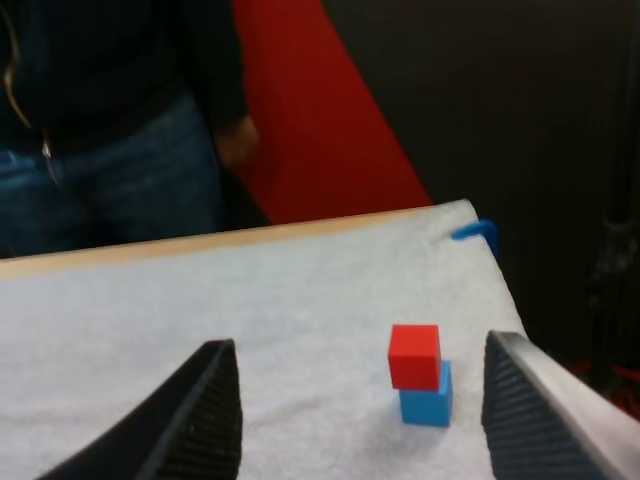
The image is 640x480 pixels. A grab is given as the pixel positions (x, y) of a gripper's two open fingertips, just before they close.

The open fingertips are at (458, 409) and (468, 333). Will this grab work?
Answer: No

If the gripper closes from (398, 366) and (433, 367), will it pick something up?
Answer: No

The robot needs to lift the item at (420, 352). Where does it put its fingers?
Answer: [[380, 364], [452, 369]]

